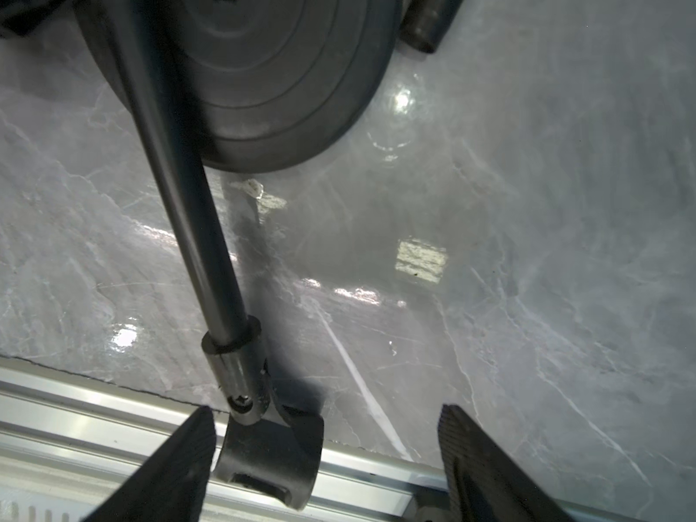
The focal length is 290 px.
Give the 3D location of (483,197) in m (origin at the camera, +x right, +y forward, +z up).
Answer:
(0.059, 0.134, 0.026)

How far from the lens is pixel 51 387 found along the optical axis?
156mm

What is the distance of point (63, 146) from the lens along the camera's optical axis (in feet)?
0.379

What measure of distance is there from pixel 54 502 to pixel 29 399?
3.11 inches

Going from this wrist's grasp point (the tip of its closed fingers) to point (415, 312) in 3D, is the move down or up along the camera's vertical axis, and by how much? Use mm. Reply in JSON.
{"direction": "up", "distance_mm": 24}

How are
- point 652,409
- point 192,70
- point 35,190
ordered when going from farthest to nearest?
point 652,409
point 35,190
point 192,70

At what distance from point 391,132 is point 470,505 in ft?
0.393

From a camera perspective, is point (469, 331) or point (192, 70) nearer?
point (192, 70)

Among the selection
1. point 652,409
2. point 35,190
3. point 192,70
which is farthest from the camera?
point 652,409

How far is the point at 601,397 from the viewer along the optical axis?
17.5cm

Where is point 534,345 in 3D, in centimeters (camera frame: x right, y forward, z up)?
(9.7, 16.1, -4.1)

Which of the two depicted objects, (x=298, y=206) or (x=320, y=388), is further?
(x=320, y=388)

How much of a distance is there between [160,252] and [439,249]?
13.2 cm

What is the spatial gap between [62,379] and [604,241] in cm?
28.7

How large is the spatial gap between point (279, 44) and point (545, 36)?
100mm

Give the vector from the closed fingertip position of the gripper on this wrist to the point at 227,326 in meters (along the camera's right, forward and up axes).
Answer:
(-0.041, 0.015, 0.025)

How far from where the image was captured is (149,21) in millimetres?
82

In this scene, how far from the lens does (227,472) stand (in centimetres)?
13.3

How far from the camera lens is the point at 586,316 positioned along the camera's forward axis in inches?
6.18

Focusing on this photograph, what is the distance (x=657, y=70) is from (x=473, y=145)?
7.2 centimetres

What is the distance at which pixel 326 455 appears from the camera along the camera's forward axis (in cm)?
18.1

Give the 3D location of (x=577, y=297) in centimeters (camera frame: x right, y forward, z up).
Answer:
(11.3, 15.3, -1.7)

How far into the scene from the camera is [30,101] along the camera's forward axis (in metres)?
0.109

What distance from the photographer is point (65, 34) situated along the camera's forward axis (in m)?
0.103

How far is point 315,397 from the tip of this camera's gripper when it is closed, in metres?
0.075

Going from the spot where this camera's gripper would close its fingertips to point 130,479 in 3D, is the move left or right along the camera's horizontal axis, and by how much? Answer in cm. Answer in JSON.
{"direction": "left", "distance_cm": 4.3}

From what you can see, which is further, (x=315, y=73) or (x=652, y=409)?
(x=652, y=409)
